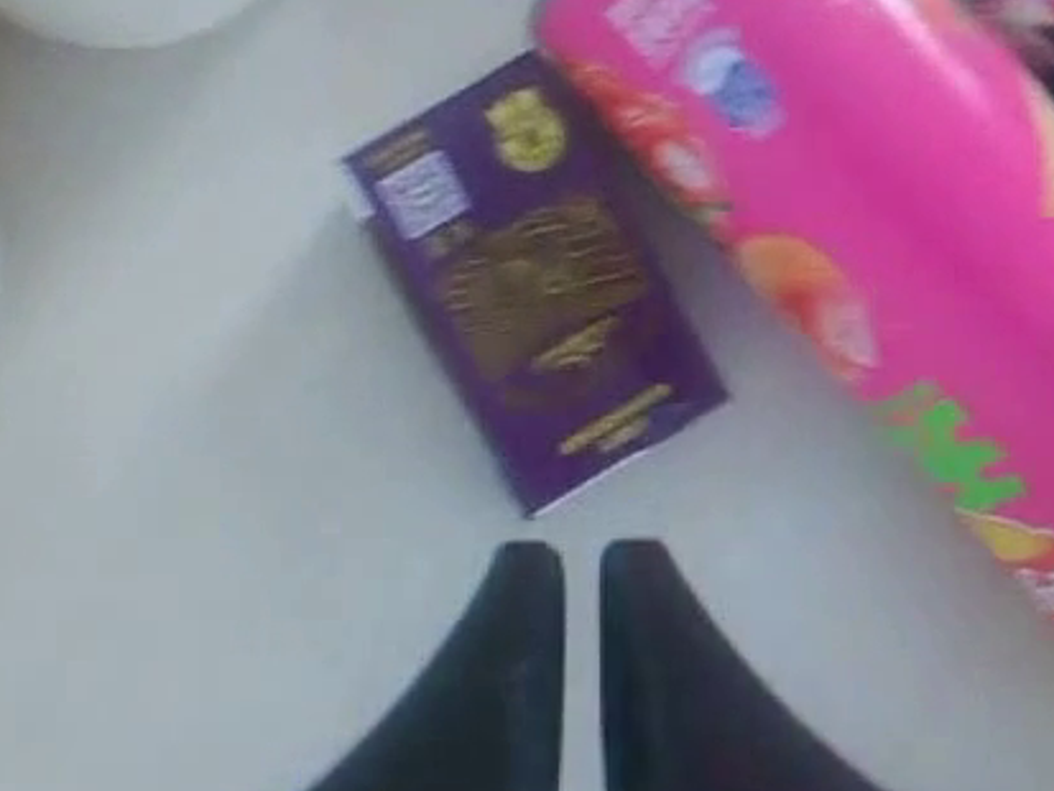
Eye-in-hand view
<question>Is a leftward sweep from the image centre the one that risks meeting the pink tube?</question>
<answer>No</answer>
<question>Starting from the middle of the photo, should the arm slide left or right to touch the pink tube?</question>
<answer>Right</answer>
